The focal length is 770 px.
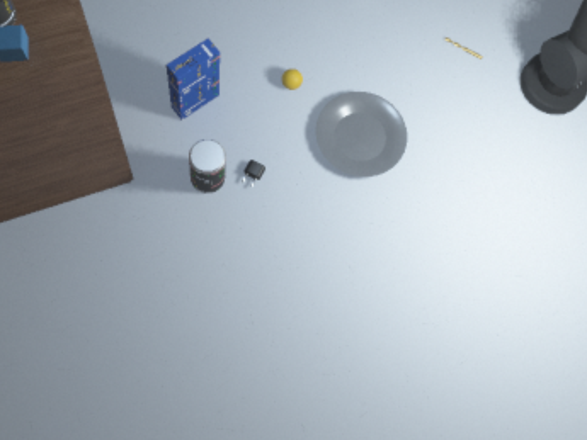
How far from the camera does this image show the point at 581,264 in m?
1.497

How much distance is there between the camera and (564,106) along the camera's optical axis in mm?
1546

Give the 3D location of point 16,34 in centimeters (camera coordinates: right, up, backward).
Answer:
(-34.7, 23.2, -93.5)

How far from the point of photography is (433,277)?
57.54 inches

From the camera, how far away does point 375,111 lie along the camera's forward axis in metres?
1.532

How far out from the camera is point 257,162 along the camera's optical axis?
1470mm

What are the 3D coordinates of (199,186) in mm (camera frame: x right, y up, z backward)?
(-173, 65, -1422)

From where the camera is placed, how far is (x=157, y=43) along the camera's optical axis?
1.536m

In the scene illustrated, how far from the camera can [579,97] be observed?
1555 mm

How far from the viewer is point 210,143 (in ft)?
4.461

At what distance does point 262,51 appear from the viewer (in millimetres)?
1554
